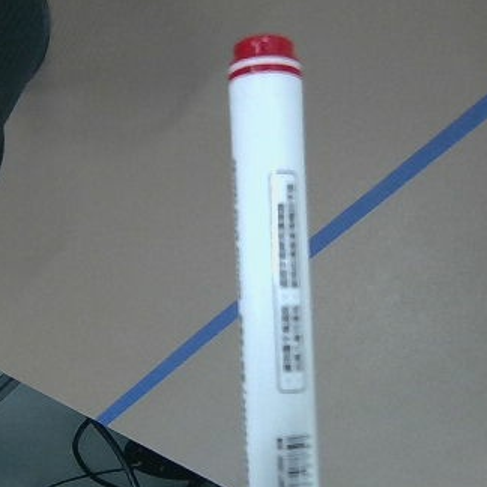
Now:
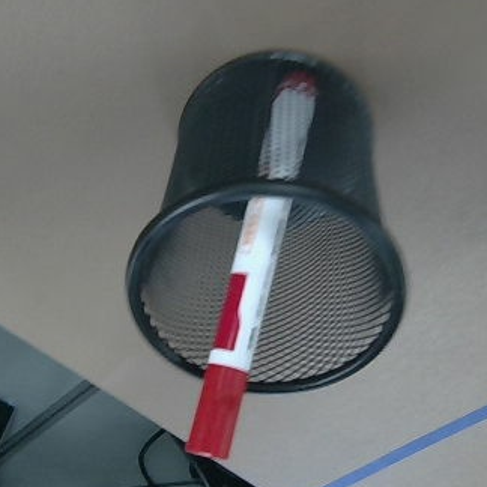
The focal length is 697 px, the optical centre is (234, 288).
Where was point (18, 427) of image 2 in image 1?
out of view
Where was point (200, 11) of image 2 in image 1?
out of view
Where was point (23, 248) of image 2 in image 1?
out of view
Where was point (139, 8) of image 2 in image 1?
out of view
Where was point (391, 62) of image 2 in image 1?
out of view
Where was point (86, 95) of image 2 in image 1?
out of view
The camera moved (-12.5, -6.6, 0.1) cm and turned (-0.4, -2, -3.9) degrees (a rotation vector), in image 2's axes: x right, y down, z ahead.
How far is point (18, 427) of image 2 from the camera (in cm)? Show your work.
Match in image 1: out of view, so can't triangulate
Estimated depth ~ 165.1 cm
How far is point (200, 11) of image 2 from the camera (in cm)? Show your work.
Match in image 1: out of view, so can't triangulate
Estimated depth ~ 26.5 cm
